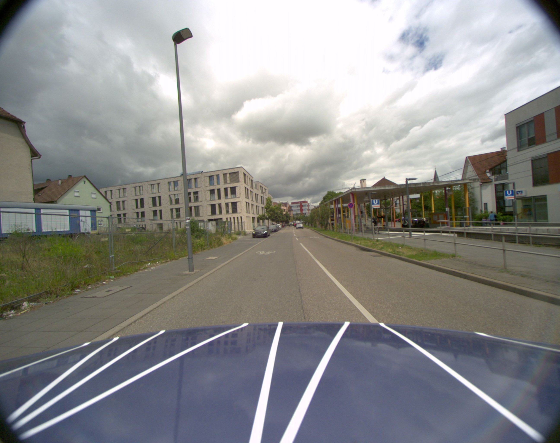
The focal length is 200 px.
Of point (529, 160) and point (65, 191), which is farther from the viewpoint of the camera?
point (65, 191)

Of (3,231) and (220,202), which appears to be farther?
(220,202)

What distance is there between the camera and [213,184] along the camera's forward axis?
45300 mm

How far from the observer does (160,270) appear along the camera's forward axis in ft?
26.1

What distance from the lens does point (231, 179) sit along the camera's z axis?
44.2 m

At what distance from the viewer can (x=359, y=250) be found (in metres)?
11.3

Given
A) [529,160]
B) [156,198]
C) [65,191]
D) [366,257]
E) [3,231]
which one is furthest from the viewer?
[156,198]

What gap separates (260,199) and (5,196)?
47.0 metres

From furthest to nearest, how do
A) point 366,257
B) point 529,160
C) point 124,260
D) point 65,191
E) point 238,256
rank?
point 65,191
point 529,160
point 238,256
point 366,257
point 124,260

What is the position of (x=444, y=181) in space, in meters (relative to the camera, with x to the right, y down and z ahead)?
(17.99, -4.61, 21.66)

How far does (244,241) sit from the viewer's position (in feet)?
65.6

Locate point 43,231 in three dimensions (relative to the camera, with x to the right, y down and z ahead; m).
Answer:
(-17.75, 0.60, 14.70)

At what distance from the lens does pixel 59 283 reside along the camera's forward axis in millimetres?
4875

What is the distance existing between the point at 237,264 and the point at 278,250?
4.36 meters

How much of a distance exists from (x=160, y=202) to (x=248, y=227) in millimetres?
24009

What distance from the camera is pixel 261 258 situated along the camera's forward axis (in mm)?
9936

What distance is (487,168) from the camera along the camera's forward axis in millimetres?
36460

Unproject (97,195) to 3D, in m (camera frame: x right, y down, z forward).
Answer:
(-33.65, -5.24, 36.00)

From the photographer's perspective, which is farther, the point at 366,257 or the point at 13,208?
the point at 13,208

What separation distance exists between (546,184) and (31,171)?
152 ft

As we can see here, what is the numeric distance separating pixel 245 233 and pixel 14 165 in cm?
2148

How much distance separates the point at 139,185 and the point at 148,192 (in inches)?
134

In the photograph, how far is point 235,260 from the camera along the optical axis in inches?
374
